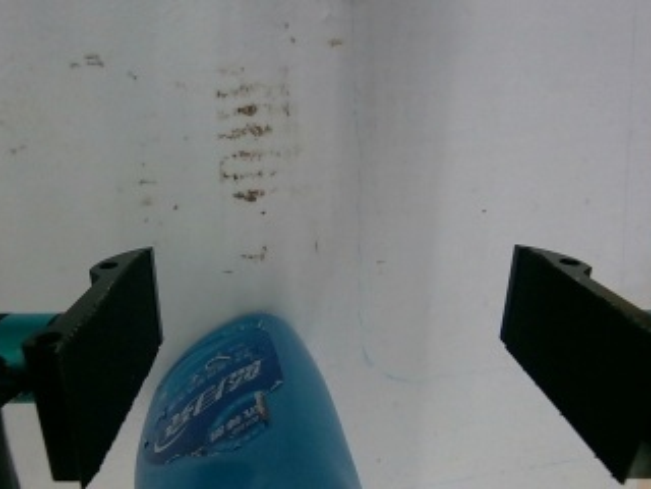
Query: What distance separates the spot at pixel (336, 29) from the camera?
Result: 24.2 cm
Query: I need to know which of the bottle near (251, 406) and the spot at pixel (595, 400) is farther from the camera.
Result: The bottle near (251, 406)
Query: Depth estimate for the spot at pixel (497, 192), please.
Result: 27.8 cm
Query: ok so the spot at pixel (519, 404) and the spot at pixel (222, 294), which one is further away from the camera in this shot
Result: The spot at pixel (519, 404)
